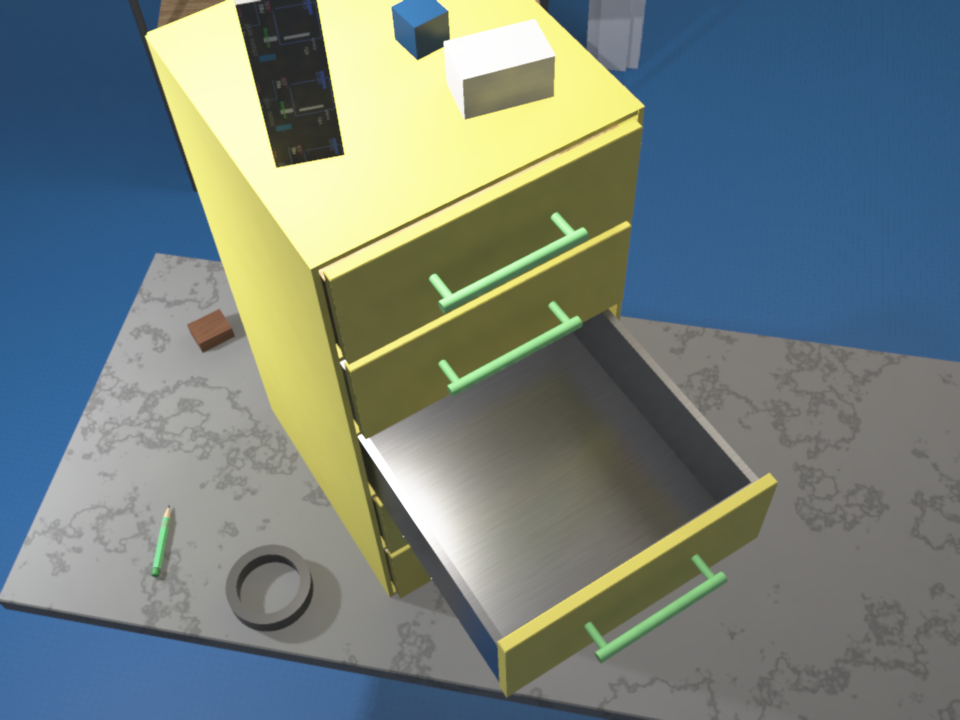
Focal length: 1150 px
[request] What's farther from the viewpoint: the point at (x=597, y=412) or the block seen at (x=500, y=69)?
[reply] the point at (x=597, y=412)
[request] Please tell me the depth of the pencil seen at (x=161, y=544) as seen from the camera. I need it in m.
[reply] approx. 1.42 m
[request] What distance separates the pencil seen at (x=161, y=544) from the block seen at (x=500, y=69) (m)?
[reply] approx. 0.79 m
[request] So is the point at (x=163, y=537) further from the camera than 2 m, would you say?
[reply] no
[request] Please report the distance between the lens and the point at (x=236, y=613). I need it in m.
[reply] approx. 1.35 m
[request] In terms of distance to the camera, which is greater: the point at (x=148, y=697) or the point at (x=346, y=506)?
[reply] the point at (x=148, y=697)
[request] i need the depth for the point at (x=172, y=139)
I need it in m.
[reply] approx. 2.69 m
